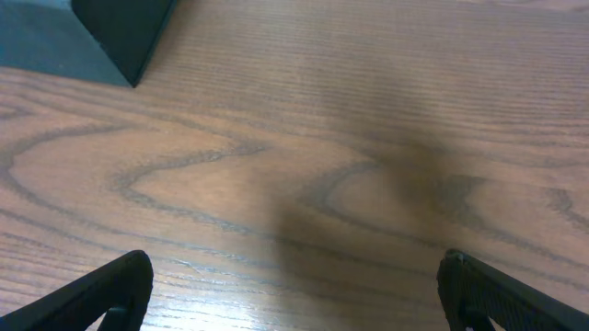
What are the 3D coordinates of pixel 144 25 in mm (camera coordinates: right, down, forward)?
(-120, -114, 242)

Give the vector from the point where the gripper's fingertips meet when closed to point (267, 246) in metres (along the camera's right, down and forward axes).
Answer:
(-0.016, 0.020, 0.104)

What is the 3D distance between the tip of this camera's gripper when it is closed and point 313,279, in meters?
0.105

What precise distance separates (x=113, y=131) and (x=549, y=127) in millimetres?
339

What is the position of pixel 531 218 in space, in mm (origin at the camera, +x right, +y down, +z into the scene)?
(165, 38, 204)

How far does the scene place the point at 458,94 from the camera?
0.241 meters

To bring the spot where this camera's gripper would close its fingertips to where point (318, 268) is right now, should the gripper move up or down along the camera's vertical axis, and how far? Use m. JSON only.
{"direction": "down", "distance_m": 0.033}

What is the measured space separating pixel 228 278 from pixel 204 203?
5.3 cm

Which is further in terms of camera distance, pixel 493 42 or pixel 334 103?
pixel 493 42

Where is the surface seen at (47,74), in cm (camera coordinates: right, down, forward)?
(-20.8, -7.7, 25.1)

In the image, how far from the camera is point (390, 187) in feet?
0.699

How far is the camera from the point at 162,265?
0.638 ft

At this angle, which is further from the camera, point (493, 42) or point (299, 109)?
point (493, 42)

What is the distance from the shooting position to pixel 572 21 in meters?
0.270

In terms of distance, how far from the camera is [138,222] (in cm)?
20.5

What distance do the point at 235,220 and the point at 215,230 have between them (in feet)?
0.047

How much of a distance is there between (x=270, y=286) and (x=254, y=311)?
17 millimetres

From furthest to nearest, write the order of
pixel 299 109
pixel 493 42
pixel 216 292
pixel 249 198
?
1. pixel 493 42
2. pixel 299 109
3. pixel 249 198
4. pixel 216 292

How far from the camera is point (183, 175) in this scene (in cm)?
21.8

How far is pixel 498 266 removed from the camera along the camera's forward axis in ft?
0.632

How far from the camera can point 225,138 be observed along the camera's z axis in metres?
0.229

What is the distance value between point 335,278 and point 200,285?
0.087 m

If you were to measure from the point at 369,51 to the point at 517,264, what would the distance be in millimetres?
193

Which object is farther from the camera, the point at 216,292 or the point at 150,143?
the point at 150,143

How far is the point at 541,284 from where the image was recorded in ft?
0.618

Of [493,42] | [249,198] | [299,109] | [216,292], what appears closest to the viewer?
[216,292]

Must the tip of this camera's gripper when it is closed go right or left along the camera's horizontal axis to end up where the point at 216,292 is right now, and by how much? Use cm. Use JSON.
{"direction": "left", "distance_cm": 4.7}
